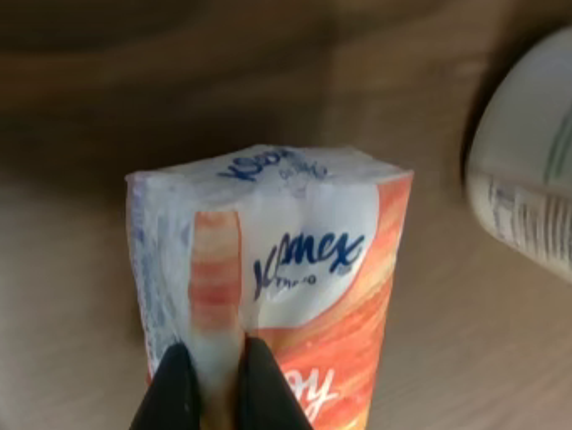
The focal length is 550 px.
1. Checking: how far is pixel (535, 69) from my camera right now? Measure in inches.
5.9
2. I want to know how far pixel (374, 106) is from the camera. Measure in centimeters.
14.0
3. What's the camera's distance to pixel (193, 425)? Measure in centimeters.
7.1
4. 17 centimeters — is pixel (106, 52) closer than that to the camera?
Yes
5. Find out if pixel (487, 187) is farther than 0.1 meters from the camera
Yes
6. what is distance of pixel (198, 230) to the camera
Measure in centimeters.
8.4
